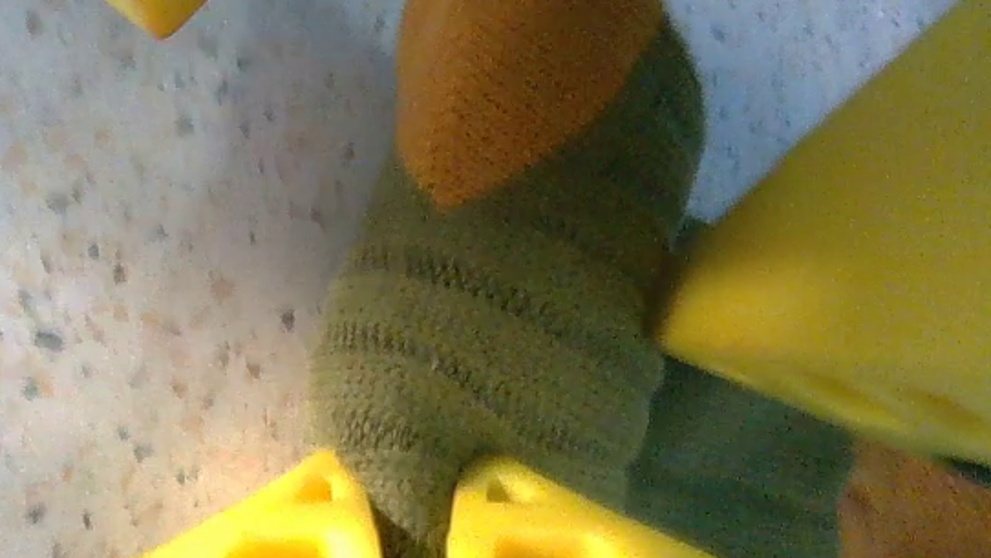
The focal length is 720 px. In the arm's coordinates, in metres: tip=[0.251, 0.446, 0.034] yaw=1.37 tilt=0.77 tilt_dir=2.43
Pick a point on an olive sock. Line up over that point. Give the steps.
Olive sock: pixel (507, 321)
Where the gripper would land: (350, 458)
Error right in the picture ≈ 0.009 m
Error up in the picture ≈ 0.021 m
Picture right, in the arm's axes = (cos(yaw), sin(yaw)) = (cos(1.37), sin(1.37)) = (0.199, 0.980)
Picture up, in the arm's axes = (-sin(yaw), cos(yaw)) = (-0.980, 0.199)
Move = error right × picture right + error up × picture up = 0.009 × (0.199, 0.980) + 0.021 × (-0.980, 0.199) = (-0.019, 0.013) m
Target = tip + move = (0.251, 0.446) + (-0.019, 0.013) = (0.232, 0.459) m
Distance to move = √((-0.019)² + 0.013²) = 0.023 m
Lined up before moving (within 0.02 m)? 0.023 ≥ 0.02, so no
